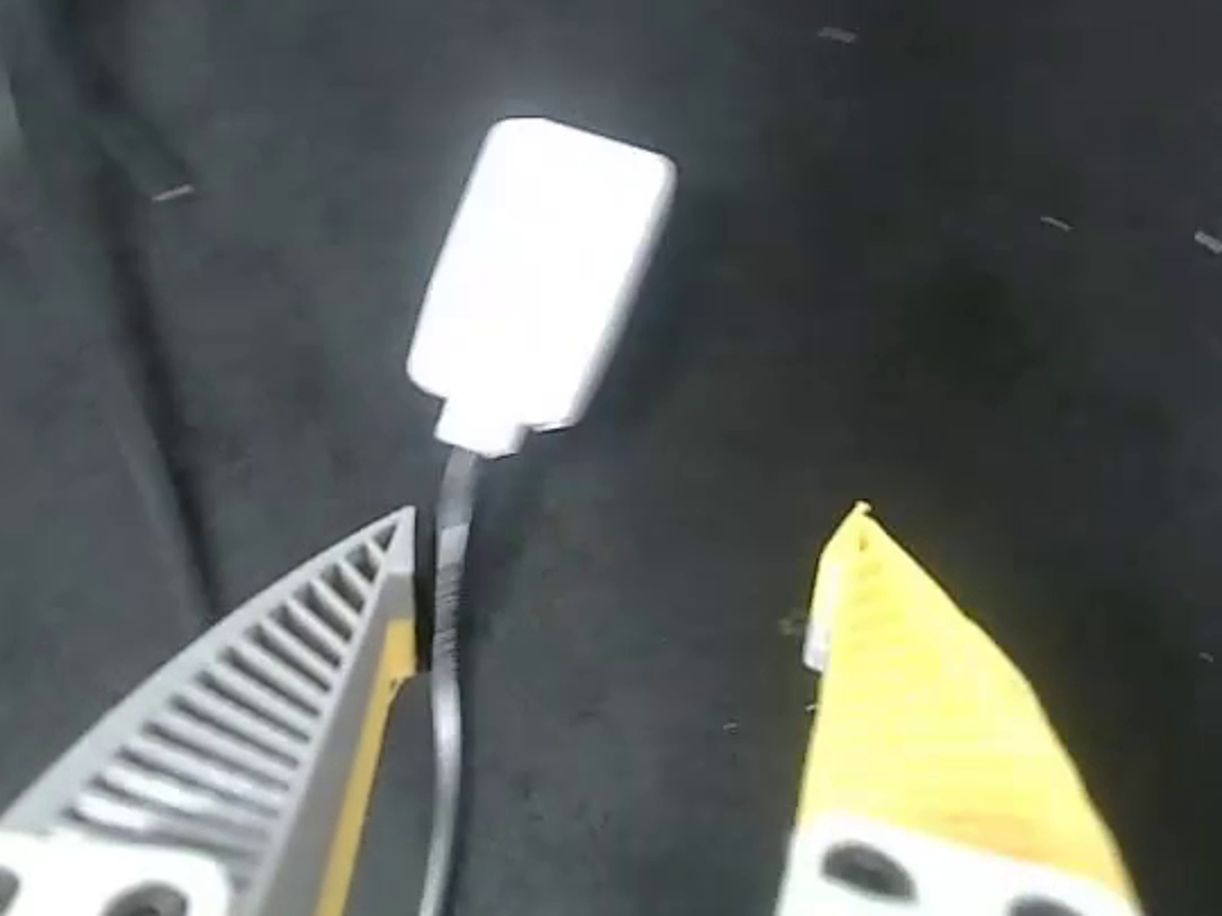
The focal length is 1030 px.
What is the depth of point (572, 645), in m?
0.192
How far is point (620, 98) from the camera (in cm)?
20.2
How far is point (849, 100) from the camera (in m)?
0.195
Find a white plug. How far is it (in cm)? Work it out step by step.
Pixel: (563, 207)
Edges: (471, 449), (590, 135)
Span in pixels = sqrt((590 - 471)^2 + (449 - 135)^2) = 336 px
Physical span: about 5.8 cm
Distance = focal length * physical span / span in pixels = 1030 * 5.8 / 336 = 17.8 cm
